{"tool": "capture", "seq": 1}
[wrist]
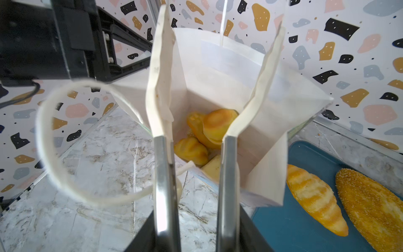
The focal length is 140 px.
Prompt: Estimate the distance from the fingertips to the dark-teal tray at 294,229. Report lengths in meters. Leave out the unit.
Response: 0.323

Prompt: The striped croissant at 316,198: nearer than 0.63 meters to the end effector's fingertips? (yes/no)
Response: Yes

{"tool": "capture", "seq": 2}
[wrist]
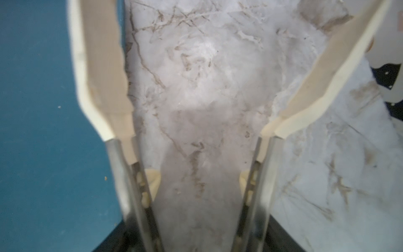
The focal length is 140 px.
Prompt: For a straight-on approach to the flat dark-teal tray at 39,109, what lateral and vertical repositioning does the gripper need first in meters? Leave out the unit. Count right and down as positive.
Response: (-0.115, -0.051)

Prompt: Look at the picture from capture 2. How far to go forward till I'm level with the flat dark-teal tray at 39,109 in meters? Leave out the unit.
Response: 0.037

